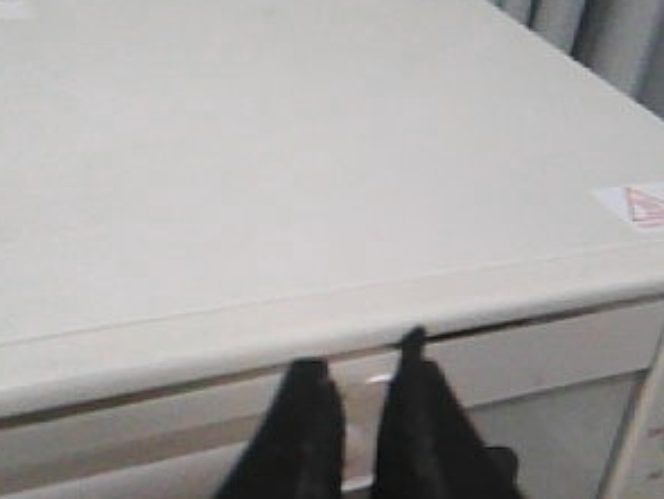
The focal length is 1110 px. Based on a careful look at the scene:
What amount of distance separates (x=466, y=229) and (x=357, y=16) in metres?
0.146

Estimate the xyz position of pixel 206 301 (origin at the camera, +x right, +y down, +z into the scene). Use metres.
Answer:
(-0.025, 0.010, 0.227)

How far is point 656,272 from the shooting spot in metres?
0.268

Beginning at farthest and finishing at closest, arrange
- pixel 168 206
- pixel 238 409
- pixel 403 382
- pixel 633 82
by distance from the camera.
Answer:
pixel 633 82
pixel 168 206
pixel 238 409
pixel 403 382

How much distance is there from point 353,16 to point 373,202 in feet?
0.446

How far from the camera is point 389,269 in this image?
0.248 metres

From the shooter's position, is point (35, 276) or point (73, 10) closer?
point (35, 276)

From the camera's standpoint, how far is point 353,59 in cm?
35.5

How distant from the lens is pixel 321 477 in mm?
90

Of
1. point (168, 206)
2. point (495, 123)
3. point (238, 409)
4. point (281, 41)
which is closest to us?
point (238, 409)

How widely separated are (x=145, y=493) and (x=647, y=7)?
59.5cm

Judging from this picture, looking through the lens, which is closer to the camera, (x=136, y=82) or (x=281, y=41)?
(x=136, y=82)

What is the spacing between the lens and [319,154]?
11.52 inches

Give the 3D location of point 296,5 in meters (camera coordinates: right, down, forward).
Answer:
(-0.013, -0.086, 0.388)

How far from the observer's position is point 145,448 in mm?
213

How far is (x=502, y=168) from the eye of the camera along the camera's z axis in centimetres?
30.3

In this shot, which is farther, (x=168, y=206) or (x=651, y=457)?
(x=651, y=457)

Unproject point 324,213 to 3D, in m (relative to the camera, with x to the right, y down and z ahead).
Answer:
(-0.002, -0.009, 0.266)

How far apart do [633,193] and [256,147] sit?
10.4 cm

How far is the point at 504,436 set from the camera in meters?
0.271

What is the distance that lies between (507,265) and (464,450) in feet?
0.550

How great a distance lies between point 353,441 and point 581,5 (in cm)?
64.8

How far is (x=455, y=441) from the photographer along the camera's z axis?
0.312 ft
